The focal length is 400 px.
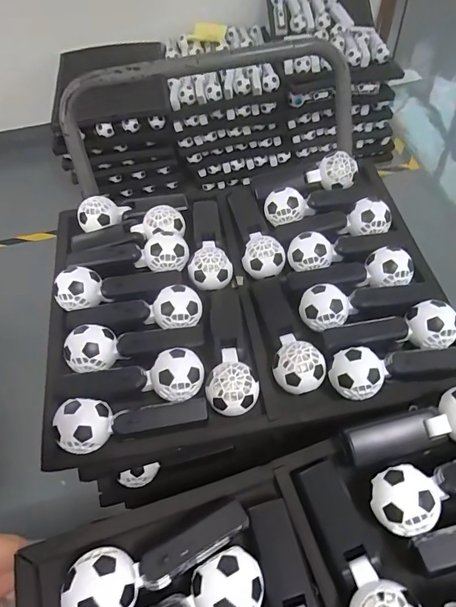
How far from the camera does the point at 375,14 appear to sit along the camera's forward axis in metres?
2.038

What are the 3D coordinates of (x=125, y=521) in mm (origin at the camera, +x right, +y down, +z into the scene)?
(-105, 226, 407)

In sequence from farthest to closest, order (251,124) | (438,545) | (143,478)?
(251,124)
(143,478)
(438,545)

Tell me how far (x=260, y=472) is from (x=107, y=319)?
0.884 feet

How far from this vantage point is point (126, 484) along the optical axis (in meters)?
0.550

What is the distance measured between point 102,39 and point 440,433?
6.256 ft

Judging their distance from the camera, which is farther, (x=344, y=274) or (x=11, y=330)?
(x=11, y=330)

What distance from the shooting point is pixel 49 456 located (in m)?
0.456

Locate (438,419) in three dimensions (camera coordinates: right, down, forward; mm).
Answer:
(230, 128, 423)

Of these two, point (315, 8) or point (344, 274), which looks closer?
point (344, 274)

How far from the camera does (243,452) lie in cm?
57.5

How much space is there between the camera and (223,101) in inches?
61.65

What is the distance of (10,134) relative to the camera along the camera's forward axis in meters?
1.900

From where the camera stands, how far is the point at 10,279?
168.3cm

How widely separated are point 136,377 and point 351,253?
34.7cm

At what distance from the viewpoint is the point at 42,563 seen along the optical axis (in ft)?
1.252

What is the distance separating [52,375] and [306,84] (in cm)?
153.6

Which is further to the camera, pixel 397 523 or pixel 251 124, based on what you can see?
pixel 251 124

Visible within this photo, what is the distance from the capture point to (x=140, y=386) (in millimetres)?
472

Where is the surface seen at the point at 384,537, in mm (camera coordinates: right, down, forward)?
(159, 239, 392)

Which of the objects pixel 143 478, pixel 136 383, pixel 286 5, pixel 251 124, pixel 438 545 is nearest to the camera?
pixel 438 545

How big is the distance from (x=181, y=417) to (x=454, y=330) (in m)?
0.350

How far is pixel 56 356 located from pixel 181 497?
0.236 meters
